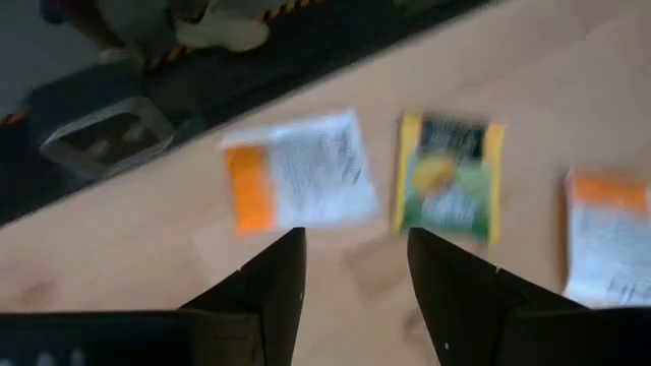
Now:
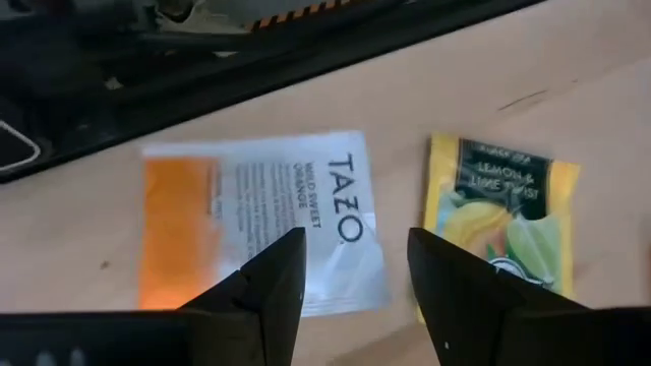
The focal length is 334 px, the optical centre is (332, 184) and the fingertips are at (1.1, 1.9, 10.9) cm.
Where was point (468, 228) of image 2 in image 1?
[428, 174]
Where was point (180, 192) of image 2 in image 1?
[247, 164]
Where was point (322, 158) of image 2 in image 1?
[330, 134]
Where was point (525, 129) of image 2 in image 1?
[470, 103]
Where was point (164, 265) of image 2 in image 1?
[245, 208]
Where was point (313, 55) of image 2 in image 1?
[323, 64]
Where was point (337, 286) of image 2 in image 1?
[344, 211]
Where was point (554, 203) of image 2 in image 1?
[489, 154]
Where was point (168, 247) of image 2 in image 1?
[245, 197]
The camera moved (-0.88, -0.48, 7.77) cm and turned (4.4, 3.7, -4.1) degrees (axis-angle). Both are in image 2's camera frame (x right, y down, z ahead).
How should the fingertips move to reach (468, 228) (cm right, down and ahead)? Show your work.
Match in image 1: (428, 174)
Lens distortion: small
Without the rotation = (428, 174) rotated by (-4.4, -3.7, 4.1) degrees = (405, 206)
Parallax in x = 405 - 468 = -63 px
Pixels from centre = 405 - 332 = 73 px
Depth = (focal length × move right - pixels from centre × move ahead) / parallax = (334 × (-0.88) - 73 × 7.77) / (-63) = (-293.92 - 567.21) / (-63) = -861.13 / (-63) = 13.7 cm
Right of the camera = (x - centre x) × depth / focal length = (468 - 332) × 13.7 / 334 = 5.6 cm
Down from the camera = (y - centre y) × depth / focal length = (228 - 184) × 13.7 / 334 = 1.8 cm
Offset = (right, down, depth) - fingertips = (5.6, 1.8, 13.7) - (1.1, 1.9, 10.9) = (4.5, -0.1, 2.8) cm
If I closed now, would that point be between the fingertips? no
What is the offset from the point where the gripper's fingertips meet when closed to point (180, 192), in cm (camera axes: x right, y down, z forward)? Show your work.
Match in image 1: (247, 164)
Lens distortion: small
Without the rotation = (247, 164) rotated by (-4.4, -3.7, 4.1) degrees = (225, 183)
Parallax in x = 225 - 180 = 45 px
Pixels from centre = 225 - 332 = -107 px
Depth = (focal length × move right - pixels from centre × move ahead) / parallax = (334 × (-0.88) - (-107) × 7.77) / 45 = (-293.92 - (-831.39)) / 45 = 537.47 / 45 = 11.9 cm
Right of the camera = (x - centre x) × depth / focal length = (180 - 332) × 11.9 / 334 = -5.4 cm
Down from the camera = (y - centre y) × depth / focal length = (192 - 184) × 11.9 / 334 = 0.3 cm
Offset = (right, down, depth) - fingertips = (-5.4, 0.3, 11.9) - (1.1, 1.9, 10.9) = (-6.5, -1.6, 1.0) cm
If I closed now, would that point be between the fingertips? no
